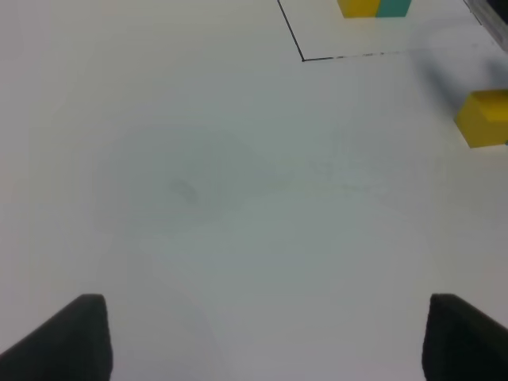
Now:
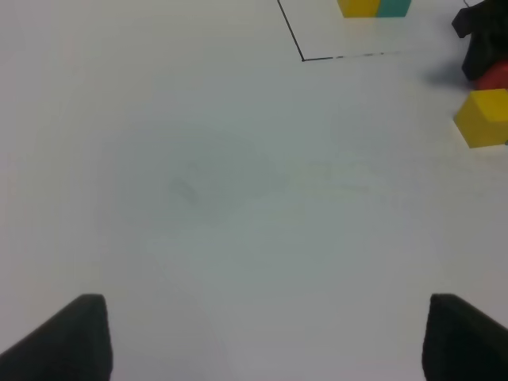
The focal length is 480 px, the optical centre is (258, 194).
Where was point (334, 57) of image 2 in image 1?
[334, 57]
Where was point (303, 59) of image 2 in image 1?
[303, 60]
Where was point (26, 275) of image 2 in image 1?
[25, 275]
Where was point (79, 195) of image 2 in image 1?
[79, 195]
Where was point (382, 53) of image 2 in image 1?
[382, 53]
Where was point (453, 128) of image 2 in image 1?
[453, 129]
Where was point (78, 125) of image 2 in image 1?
[78, 124]
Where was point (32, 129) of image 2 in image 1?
[32, 129]
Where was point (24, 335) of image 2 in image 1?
[22, 334]
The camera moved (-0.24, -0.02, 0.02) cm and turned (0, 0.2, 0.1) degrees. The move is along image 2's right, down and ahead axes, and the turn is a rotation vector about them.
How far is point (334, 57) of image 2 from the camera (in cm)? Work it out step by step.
Same point in image 1: (334, 57)
Lens distortion: small
Without the rotation = (334, 57) rotated by (0, -0.2, -0.1) degrees = (332, 57)
Shift in x = 332 - 334 = -2 px, too small to triangulate
Depth: about 51.9 cm
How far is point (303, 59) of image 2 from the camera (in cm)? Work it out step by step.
Same point in image 1: (303, 60)
Lens distortion: small
Without the rotation = (303, 60) rotated by (0, -0.2, -0.1) degrees = (301, 60)
Shift in x = 301 - 303 = -2 px, too small to triangulate
Depth: about 51.2 cm
